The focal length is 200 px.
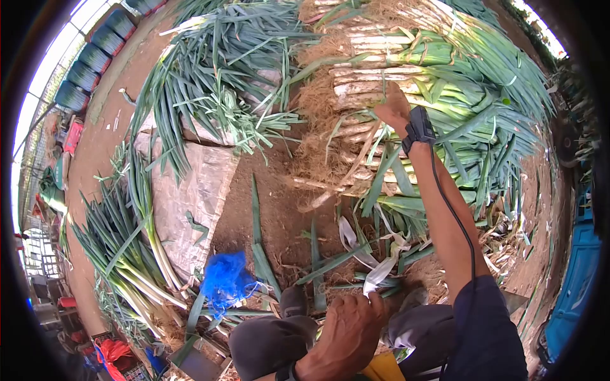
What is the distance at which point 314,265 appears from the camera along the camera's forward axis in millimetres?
640

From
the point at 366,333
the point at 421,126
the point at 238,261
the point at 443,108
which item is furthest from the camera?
the point at 238,261

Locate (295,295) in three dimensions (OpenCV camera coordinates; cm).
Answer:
(-4.2, 35.6, 60.4)

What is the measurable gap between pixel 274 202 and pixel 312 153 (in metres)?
0.221

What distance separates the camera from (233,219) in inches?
27.34

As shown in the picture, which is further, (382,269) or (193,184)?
(193,184)

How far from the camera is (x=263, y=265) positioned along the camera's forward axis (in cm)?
63.8

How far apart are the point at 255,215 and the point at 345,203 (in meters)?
0.321

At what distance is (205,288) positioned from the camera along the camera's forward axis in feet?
2.020

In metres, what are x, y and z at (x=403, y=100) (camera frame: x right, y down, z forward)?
(0.208, -0.198, 0.357)

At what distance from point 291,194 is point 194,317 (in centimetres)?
66.6

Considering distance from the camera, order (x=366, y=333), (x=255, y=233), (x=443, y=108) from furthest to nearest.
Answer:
(x=255, y=233) → (x=443, y=108) → (x=366, y=333)

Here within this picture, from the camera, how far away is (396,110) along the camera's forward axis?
1.139 ft

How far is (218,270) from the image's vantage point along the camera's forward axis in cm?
56.9

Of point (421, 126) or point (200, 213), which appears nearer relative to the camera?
point (421, 126)

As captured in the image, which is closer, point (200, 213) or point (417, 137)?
point (417, 137)

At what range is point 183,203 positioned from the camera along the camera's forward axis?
71.5 cm

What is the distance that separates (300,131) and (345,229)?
15.47 inches

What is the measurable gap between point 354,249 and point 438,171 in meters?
0.446

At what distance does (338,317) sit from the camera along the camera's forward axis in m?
0.208

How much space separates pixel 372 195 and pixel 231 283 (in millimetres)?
575

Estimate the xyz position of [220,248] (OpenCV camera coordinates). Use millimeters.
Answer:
(-337, 220, 682)

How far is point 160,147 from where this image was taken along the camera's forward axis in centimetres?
77.4
